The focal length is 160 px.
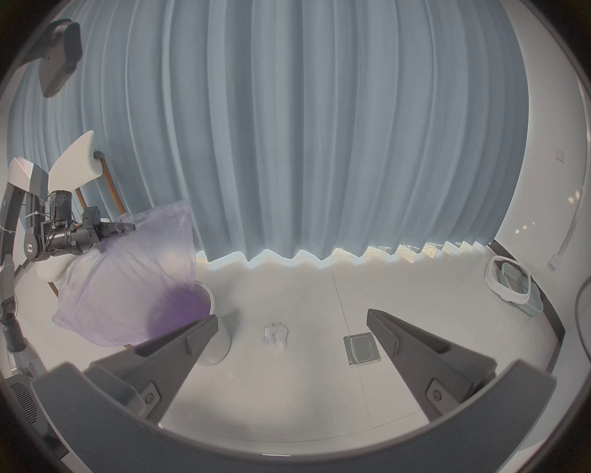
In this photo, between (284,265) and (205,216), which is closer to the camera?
(205,216)

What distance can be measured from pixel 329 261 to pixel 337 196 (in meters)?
0.374

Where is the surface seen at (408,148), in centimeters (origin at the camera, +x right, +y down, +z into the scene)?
(47.1, -36.7, 54.7)

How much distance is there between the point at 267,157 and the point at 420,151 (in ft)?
2.125

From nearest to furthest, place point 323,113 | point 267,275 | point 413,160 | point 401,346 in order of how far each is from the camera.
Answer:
point 401,346 → point 323,113 → point 413,160 → point 267,275

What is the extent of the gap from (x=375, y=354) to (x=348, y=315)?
0.615 feet

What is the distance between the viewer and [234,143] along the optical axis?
52.5cm

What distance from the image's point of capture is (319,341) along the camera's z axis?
1.763ft

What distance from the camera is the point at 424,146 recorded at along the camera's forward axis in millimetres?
525

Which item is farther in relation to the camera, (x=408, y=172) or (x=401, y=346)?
(x=408, y=172)

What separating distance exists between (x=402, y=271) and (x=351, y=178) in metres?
0.577

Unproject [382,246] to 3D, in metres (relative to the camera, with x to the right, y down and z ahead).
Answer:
(0.496, 0.054, 0.866)

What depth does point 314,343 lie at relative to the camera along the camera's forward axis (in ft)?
1.742

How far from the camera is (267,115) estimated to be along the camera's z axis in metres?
0.515

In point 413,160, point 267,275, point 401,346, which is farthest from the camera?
point 267,275

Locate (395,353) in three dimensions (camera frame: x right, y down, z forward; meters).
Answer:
(0.052, 0.060, 0.065)

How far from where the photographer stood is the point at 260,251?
0.882 metres

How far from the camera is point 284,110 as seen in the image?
0.470 meters

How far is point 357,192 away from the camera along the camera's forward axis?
695 millimetres

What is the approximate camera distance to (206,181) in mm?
641

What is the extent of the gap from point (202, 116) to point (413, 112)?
0.833m

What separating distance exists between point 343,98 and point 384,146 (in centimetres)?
24.6

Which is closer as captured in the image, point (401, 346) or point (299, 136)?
point (401, 346)
